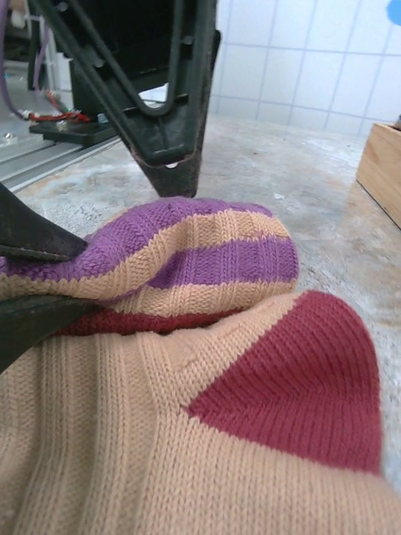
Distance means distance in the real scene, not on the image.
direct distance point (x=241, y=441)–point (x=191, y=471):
0.01 meters
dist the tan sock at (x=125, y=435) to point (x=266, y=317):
0.04 meters
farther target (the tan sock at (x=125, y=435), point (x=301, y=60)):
Point (x=301, y=60)
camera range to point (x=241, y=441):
0.07 meters
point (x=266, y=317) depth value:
0.08 meters
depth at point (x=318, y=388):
0.07 meters
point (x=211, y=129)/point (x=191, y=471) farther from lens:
Point (x=211, y=129)
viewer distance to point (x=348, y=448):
0.07 meters
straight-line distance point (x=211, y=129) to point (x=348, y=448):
0.47 meters
